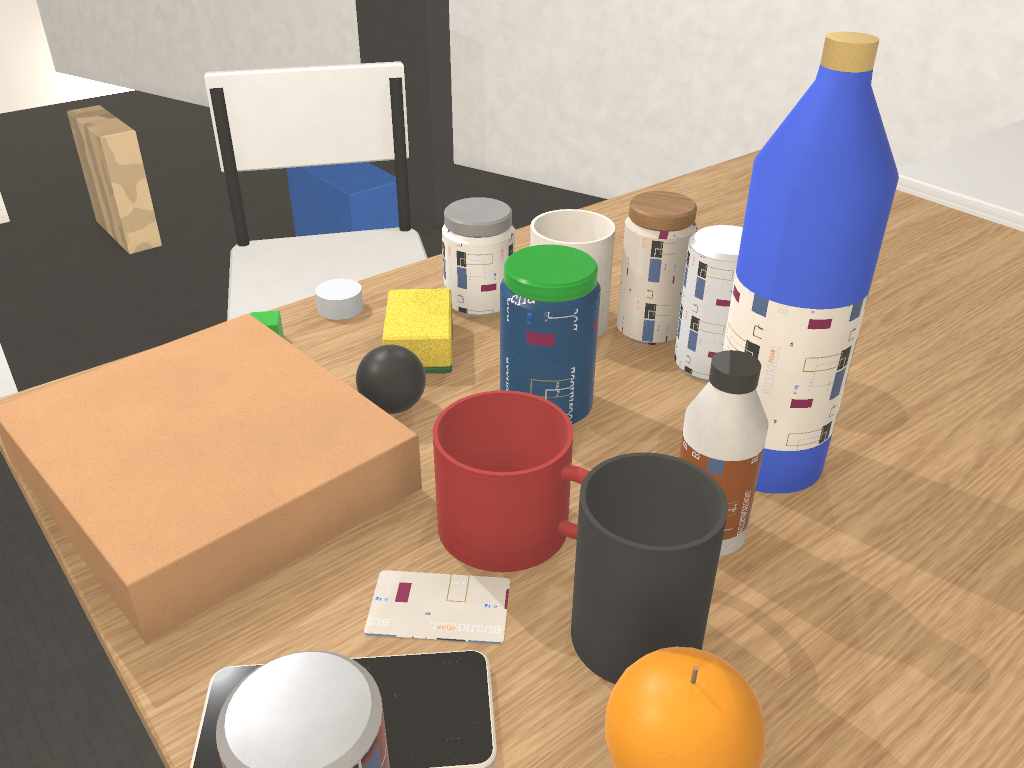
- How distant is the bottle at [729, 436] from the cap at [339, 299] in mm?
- 441 mm
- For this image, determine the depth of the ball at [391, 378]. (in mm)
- 699 mm
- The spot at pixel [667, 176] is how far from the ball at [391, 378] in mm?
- 2831 mm
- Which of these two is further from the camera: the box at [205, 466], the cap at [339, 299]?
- the cap
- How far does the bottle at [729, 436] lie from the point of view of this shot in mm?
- 548 mm
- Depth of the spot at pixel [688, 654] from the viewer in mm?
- 448 mm
